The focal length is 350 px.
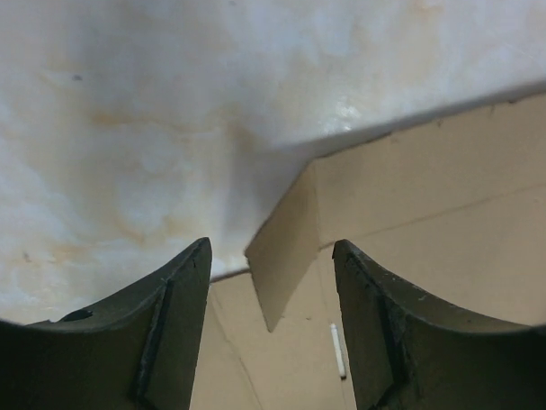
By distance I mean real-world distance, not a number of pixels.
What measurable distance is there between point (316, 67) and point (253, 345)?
0.554ft

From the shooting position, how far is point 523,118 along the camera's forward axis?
0.180 m

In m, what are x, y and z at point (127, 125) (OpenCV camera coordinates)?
(-0.062, -0.034, 0.149)

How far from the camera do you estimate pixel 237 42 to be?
142mm

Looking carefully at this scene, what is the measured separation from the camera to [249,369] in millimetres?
234

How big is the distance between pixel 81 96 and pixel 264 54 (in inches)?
3.00

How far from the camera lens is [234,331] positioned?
216 mm

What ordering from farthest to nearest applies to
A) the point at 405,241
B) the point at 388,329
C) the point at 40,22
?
1. the point at 405,241
2. the point at 40,22
3. the point at 388,329

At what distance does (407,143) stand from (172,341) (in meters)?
0.142

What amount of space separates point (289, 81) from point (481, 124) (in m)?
0.104

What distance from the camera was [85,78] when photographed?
0.454 feet

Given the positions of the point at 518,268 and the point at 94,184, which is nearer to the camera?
the point at 94,184

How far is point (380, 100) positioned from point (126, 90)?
112 millimetres

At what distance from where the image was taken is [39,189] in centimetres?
15.6

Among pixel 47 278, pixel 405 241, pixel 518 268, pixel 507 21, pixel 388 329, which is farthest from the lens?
pixel 518 268

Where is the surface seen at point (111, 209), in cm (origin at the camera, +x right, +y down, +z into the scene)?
(-7.6, 0.2, 16.6)

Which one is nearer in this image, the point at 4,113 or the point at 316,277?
the point at 4,113

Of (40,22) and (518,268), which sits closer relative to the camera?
(40,22)

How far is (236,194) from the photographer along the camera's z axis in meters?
0.173

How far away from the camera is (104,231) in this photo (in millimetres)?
170

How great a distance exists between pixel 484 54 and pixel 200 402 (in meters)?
0.266

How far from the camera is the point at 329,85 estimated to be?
0.511ft

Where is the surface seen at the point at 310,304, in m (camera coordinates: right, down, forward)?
(0.023, 0.061, 0.216)
